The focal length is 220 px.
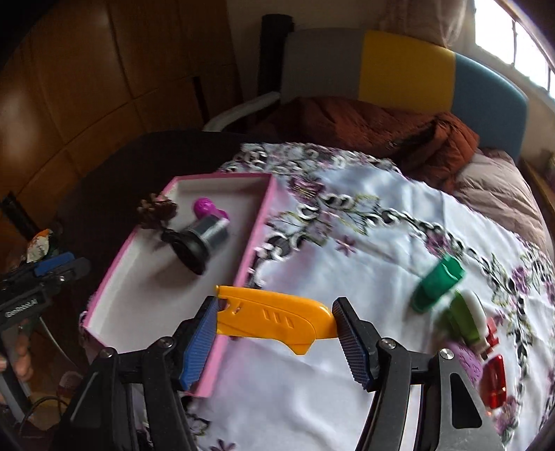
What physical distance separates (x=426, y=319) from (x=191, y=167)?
0.49 m

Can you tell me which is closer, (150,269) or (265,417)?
(265,417)

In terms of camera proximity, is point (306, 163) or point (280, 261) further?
point (306, 163)

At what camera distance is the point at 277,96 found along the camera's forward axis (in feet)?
3.00

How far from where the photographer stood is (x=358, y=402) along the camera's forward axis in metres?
0.14

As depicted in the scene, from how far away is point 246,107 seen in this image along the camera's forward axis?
784 mm

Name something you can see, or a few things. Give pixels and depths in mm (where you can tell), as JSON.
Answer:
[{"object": "red tube", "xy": [495, 383]}, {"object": "pink tray", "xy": [258, 236], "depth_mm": 262}, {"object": "green cup", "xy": [439, 282], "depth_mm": 176}, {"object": "brown blanket", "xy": [365, 128], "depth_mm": 578}, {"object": "yellow cutter", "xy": [274, 319], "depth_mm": 104}]

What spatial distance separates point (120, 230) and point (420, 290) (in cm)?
48.2

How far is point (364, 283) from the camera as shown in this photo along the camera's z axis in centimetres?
22.1

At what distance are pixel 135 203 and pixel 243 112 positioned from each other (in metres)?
0.59

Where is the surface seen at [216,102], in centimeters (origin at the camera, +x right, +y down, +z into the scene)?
(-38.1, -79.4, 117.5)

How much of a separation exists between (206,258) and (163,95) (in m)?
1.09

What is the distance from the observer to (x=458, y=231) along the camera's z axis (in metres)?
0.26

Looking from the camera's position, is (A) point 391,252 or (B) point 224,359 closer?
(B) point 224,359

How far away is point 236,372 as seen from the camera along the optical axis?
6.53 inches

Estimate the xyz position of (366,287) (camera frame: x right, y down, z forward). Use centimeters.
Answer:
(9.9, 6.8, 21.8)

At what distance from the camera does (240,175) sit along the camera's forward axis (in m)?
0.33

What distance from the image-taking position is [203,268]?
0.750 feet
